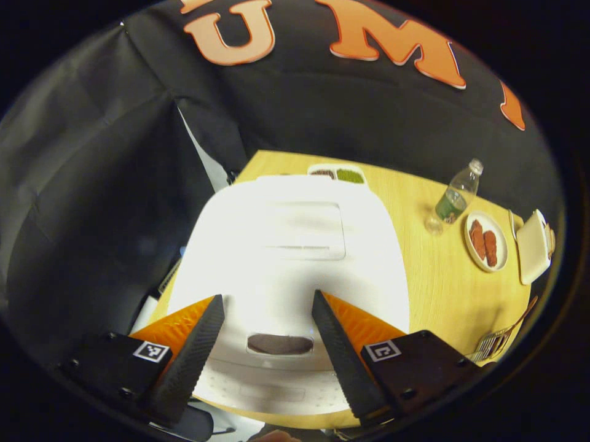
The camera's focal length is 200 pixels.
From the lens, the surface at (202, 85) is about 0.565 m away.
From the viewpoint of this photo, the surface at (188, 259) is 0.205 m away.
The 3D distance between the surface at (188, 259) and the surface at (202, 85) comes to 0.825 m.
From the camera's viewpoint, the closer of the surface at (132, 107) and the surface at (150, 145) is the surface at (132, 107).
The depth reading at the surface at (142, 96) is 0.427 m.
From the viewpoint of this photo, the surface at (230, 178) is 1.066 m away.
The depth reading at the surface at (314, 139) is 0.625 m.
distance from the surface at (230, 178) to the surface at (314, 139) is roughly 0.626 m
